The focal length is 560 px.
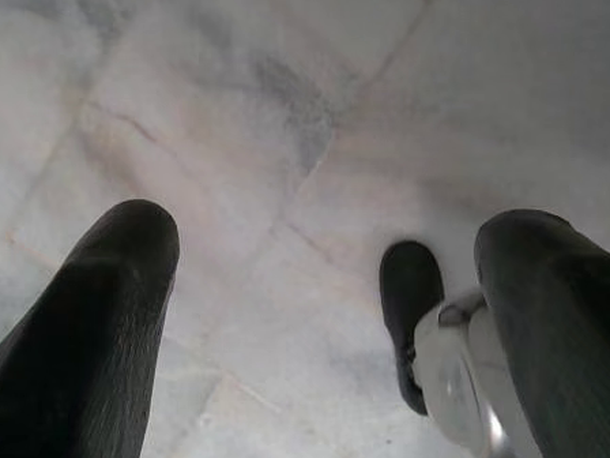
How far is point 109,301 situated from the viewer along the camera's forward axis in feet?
0.227

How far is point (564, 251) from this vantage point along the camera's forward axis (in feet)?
0.270

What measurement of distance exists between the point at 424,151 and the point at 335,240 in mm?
140

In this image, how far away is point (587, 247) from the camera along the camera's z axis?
84mm

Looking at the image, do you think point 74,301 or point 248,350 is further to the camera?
point 248,350

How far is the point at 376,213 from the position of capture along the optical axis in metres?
0.628

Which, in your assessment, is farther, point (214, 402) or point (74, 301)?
point (214, 402)

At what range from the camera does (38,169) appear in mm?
645

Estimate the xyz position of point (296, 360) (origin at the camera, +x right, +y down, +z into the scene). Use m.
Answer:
(-0.011, 0.149, 0.640)

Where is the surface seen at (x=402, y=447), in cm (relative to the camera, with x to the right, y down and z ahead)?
(10.9, 24.6, 63.9)

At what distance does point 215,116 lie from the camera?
631mm

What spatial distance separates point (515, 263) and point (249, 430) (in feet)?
1.996

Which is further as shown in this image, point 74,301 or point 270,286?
point 270,286

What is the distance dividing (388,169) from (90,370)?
22.90 inches

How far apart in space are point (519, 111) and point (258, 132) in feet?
0.958

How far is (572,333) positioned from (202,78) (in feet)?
1.992

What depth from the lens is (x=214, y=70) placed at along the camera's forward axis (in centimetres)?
62.8

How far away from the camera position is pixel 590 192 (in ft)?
2.026

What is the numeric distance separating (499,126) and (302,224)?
244 mm

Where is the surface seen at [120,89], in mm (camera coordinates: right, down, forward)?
(-215, -163, 636)

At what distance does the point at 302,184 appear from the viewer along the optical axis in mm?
630
